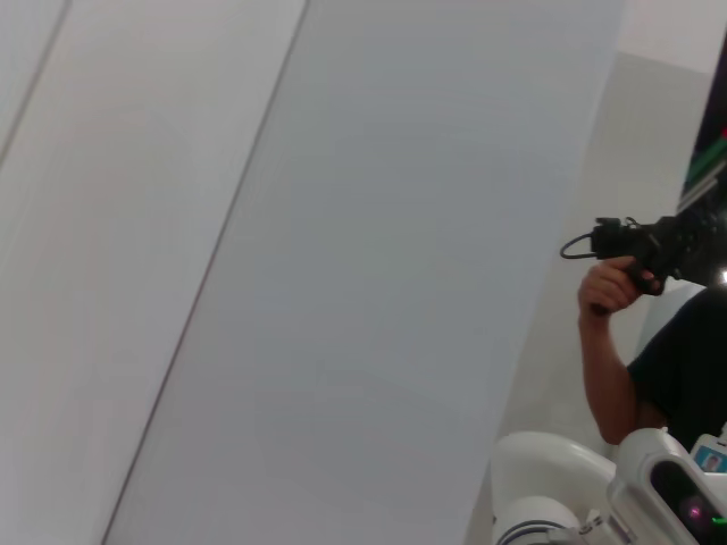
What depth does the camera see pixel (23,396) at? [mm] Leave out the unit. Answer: 557
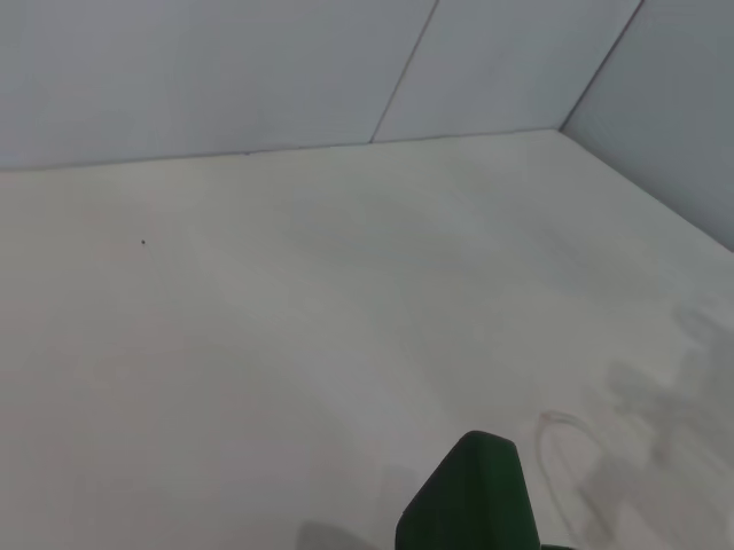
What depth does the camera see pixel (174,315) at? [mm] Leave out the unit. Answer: 341
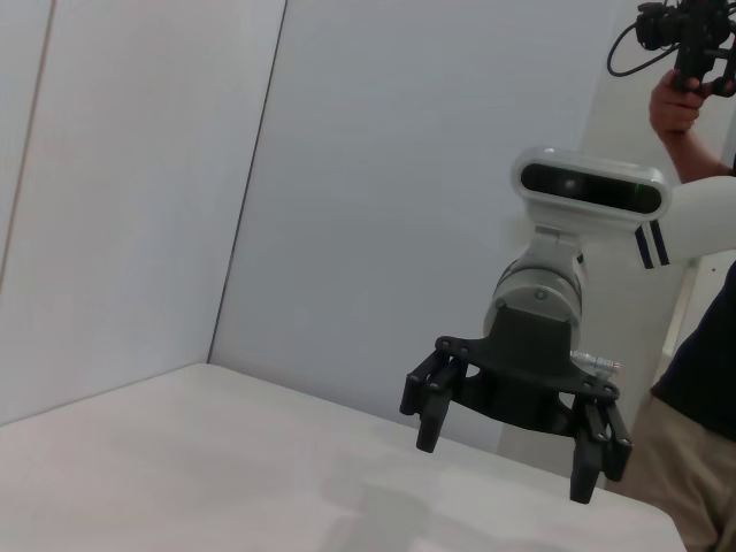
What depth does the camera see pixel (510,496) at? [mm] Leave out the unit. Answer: 707
